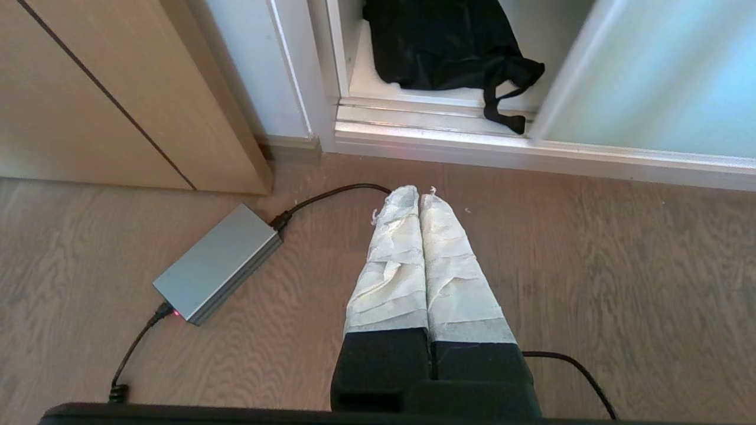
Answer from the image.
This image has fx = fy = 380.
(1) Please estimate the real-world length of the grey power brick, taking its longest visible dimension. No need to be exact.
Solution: 22 centimeters
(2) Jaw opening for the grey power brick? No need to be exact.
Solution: 11 centimeters
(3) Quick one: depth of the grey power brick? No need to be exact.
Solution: 70 centimeters
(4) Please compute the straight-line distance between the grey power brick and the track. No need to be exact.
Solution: 50 centimeters
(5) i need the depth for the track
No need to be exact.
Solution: 82 centimeters
